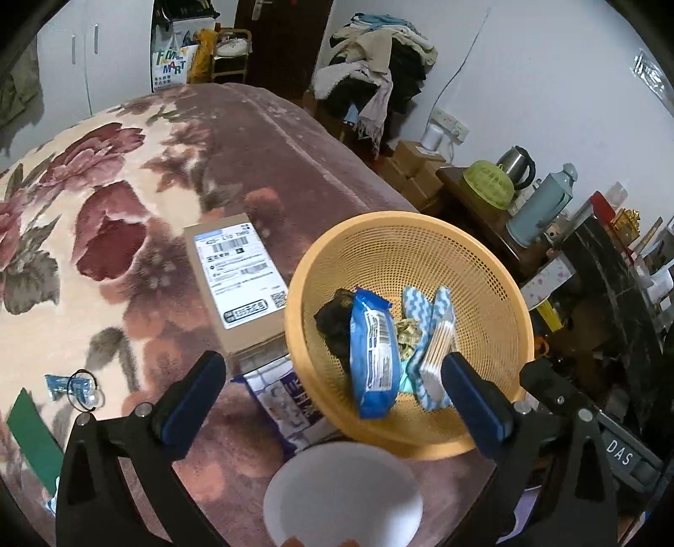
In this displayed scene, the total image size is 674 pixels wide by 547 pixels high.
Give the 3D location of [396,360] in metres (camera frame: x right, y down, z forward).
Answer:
(0.056, 0.075, 0.231)

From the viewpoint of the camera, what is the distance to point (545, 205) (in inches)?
25.05

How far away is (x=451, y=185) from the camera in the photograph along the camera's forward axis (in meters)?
0.89

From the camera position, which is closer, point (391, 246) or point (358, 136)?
point (391, 246)

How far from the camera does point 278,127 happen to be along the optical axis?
0.55 meters

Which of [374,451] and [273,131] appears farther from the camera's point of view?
[273,131]

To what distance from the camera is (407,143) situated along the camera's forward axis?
1.32 metres

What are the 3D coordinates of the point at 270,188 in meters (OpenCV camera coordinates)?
(-0.117, -0.164, 0.433)

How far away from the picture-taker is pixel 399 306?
0.36 metres

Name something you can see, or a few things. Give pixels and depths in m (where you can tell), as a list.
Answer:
- label [236,282]: 0.253 m
- orange mesh basket [497,295]
- white bowl [341,497]: 0.111 m
- blue wipes packet [375,354]: 0.220 m
- printed packet [287,404]: 0.245 m
- blue-and-white wavy cloth [421,303]: 0.342 m

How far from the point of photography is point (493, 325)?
0.959ft

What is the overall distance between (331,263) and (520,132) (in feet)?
4.39

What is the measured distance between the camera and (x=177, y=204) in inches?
14.58

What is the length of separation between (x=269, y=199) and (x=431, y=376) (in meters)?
0.36

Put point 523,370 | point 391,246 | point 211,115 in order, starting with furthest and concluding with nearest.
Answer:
point 211,115, point 391,246, point 523,370

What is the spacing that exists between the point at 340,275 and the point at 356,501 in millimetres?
238

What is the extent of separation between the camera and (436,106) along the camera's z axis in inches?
48.30

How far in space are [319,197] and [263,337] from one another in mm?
289
